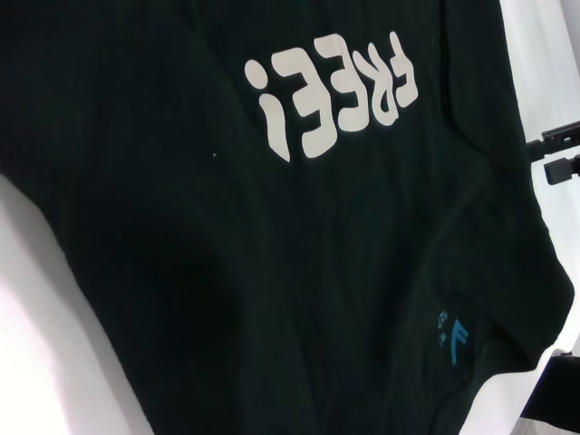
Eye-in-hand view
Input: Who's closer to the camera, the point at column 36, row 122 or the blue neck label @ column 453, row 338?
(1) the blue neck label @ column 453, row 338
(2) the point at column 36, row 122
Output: (2) the point at column 36, row 122
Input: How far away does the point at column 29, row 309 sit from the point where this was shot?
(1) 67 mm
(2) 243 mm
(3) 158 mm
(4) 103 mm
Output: (3) 158 mm
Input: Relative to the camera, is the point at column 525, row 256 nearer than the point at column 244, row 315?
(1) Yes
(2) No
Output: (2) No
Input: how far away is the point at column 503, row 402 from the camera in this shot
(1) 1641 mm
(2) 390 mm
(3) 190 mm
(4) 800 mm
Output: (2) 390 mm
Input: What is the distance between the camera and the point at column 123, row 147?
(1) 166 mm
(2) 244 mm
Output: (1) 166 mm
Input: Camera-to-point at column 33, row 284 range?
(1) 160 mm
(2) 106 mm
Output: (1) 160 mm
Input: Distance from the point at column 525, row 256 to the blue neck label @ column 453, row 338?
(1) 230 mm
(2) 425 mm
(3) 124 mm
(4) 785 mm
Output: (3) 124 mm
